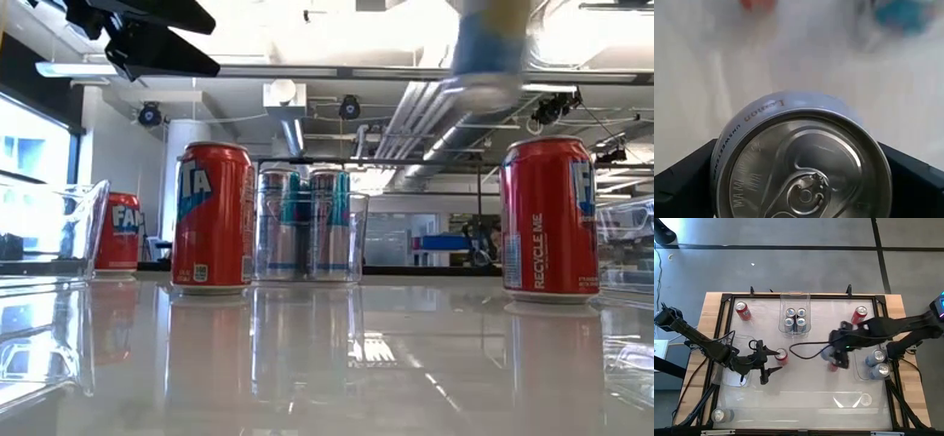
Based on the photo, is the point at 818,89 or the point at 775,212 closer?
the point at 775,212

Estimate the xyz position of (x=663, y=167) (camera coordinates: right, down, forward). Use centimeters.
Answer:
(-20.7, 8.9, 32.8)

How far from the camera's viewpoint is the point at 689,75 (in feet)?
1.147

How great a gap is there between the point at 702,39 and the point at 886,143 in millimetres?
336

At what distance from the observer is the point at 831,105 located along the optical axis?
0.080 metres

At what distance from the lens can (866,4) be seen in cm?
39.9

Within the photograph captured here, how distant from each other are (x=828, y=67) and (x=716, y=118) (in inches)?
7.73

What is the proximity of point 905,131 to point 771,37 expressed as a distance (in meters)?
0.259

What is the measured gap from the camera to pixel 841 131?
0.078 meters

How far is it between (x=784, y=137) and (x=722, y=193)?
2.7cm

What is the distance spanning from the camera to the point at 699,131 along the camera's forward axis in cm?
34.1

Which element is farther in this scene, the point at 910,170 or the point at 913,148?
the point at 913,148

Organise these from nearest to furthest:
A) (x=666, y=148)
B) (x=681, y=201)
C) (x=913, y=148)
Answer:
(x=681, y=201), (x=666, y=148), (x=913, y=148)

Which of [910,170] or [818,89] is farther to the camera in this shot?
[818,89]

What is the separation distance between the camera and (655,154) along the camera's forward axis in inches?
12.93

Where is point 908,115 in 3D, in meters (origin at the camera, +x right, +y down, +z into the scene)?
(0.170, 0.011, 0.383)

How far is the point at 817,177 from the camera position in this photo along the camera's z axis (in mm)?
75

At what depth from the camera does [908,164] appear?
0.082 meters

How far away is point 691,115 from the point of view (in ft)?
1.123

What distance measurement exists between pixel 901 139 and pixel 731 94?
0.275 metres

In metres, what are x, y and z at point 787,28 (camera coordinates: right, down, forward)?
(-0.019, -0.131, 0.378)

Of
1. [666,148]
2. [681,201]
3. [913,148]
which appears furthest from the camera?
[913,148]
